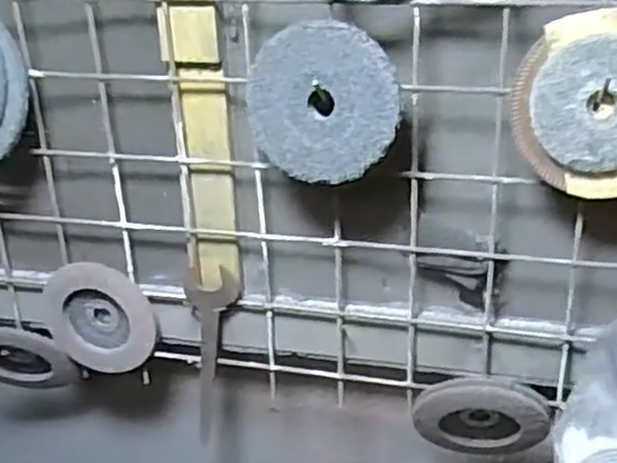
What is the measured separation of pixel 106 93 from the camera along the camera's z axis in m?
0.524

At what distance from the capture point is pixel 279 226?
53.5 cm

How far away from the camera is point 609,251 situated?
18.71 inches

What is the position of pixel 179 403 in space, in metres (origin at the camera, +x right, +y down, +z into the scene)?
(-0.118, 0.159, 0.687)

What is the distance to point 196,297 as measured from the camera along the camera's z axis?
1.849 ft

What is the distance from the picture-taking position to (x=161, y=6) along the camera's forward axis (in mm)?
487

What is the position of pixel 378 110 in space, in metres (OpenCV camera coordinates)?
(0.042, -0.073, 0.438)

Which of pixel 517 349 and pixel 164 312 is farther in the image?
pixel 164 312

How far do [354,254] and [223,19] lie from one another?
186 mm

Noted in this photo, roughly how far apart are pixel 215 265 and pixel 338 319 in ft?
0.335

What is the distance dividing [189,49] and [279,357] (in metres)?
0.238

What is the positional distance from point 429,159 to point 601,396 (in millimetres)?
194

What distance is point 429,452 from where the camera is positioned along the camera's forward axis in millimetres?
625

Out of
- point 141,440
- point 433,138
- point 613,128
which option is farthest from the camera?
point 141,440

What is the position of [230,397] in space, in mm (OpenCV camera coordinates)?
(-68, 147, 656)

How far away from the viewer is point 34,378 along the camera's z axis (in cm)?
64.7

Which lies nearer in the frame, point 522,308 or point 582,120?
point 582,120

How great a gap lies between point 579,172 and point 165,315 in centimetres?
33.1

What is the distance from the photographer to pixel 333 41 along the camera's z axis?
0.437 metres

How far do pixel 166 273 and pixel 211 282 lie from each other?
0.148ft

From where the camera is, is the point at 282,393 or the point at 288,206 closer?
the point at 288,206

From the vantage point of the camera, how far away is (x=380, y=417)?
623 mm

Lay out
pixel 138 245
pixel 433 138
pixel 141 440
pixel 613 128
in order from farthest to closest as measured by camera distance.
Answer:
pixel 141 440, pixel 138 245, pixel 433 138, pixel 613 128
